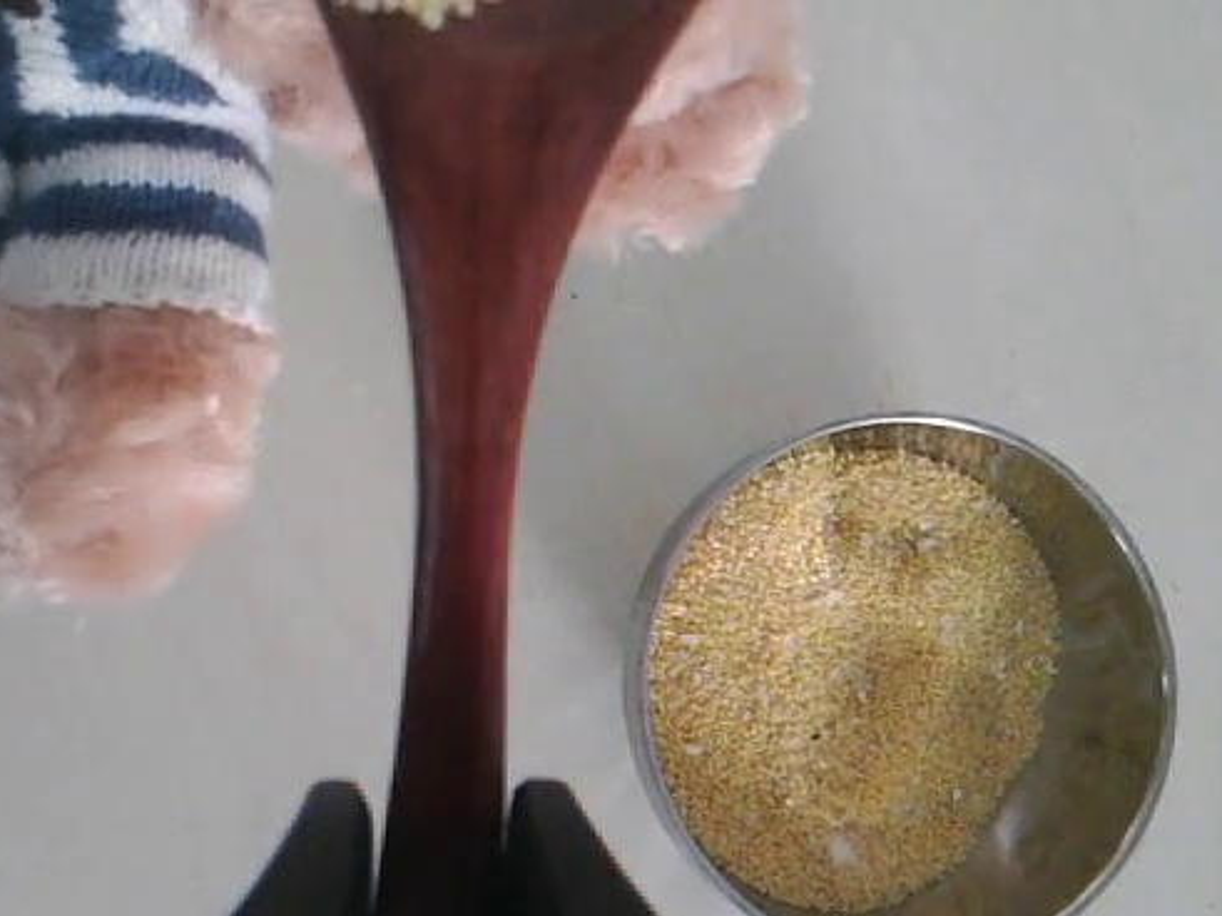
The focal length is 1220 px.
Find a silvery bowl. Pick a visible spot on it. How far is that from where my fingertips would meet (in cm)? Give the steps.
Where the fingertips would meet: pixel (437, 872), depth ≈ 12.0 cm
Silvery bowl: pixel (1121, 797), depth ≈ 31.4 cm
Forward = object depth − fingertip depth = 31.4 − 12.0 = 19.4 cm
Right of the fingertips ≈ 17.2 cm
Down from the fingertips ≈ 3.2 cm
Total distance = √(forward² + right² + down²) = √(19.4² + 17.2² + 3.2²) = 26.1 cm
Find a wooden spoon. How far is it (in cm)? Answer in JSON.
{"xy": [461, 449], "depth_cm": 11.1}
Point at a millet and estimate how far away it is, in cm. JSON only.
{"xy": [859, 658], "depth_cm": 33.2}
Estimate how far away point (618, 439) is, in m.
0.363
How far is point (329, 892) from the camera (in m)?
0.093
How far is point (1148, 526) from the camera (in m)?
0.383
